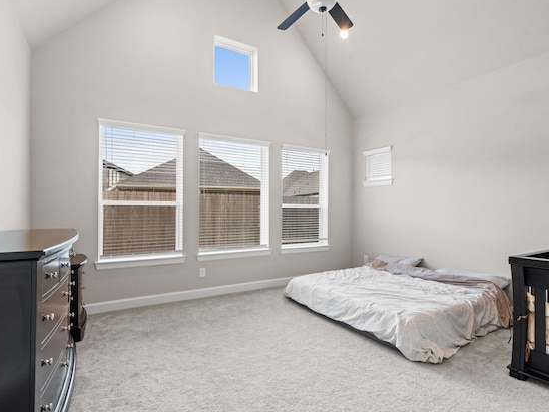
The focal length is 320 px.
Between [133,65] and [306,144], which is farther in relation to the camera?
[306,144]

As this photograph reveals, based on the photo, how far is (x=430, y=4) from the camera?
3822mm

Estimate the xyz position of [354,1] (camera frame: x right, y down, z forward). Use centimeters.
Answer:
(107, -275, 435)

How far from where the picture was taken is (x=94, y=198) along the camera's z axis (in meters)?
3.75

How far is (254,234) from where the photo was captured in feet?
16.2

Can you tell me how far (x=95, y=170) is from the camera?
148 inches

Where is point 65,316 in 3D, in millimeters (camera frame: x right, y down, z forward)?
(-1268, 669, 1960)

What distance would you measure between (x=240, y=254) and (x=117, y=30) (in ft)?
10.6

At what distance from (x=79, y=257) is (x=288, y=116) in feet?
11.6

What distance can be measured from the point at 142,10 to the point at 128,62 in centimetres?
71

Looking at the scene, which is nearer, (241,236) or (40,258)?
(40,258)

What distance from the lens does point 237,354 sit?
8.92 ft

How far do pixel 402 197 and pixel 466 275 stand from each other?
1553 mm

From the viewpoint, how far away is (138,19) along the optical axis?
13.2 ft

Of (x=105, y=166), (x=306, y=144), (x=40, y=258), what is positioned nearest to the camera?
(x=40, y=258)

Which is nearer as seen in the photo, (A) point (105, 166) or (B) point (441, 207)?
(A) point (105, 166)

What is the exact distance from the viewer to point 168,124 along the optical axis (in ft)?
13.7

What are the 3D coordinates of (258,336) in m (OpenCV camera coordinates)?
(-0.15, 1.26, 3.10)

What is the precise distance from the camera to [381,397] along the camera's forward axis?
2.09 metres

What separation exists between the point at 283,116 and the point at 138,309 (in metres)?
3.43

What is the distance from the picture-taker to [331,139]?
18.6ft

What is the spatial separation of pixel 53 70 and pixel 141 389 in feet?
11.1

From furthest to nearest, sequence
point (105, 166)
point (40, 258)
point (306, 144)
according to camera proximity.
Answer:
point (306, 144)
point (105, 166)
point (40, 258)
